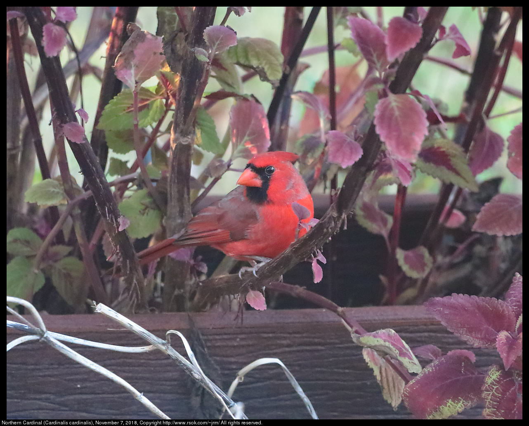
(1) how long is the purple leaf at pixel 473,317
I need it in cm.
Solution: 8.7 centimeters
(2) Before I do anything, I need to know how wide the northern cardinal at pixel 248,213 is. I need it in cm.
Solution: 9.6 centimeters
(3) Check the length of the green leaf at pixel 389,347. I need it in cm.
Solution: 7.3 centimeters
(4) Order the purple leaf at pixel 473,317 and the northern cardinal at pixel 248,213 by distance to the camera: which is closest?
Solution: The purple leaf
